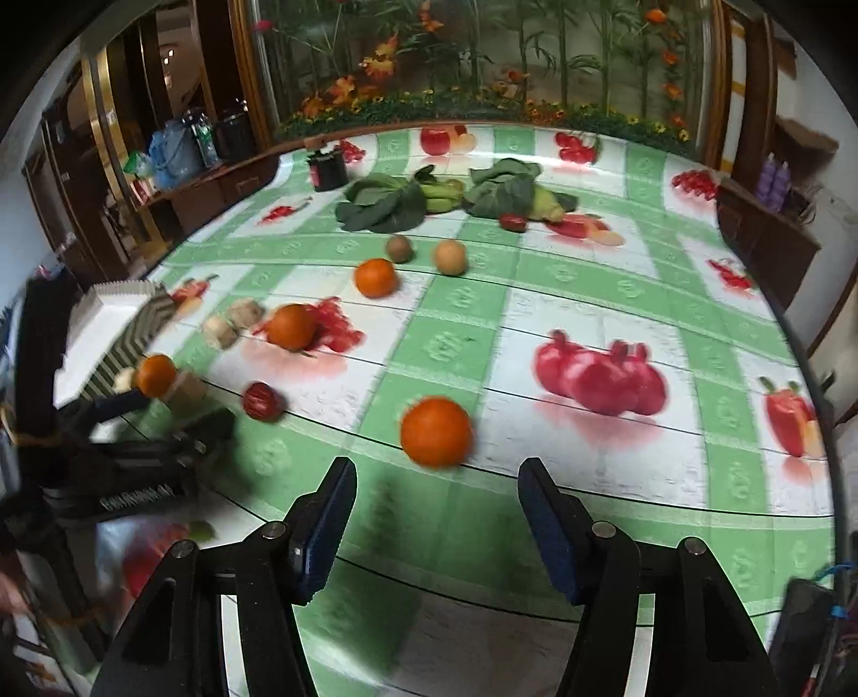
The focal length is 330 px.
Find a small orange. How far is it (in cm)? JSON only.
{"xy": [436, 436], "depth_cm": 13.7}
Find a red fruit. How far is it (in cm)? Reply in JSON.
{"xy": [549, 359], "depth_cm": 18.8}
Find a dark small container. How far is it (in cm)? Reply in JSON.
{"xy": [328, 175], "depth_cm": 40.0}
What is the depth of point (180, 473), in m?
0.10
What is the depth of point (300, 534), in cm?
7.1
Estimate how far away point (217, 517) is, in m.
0.14
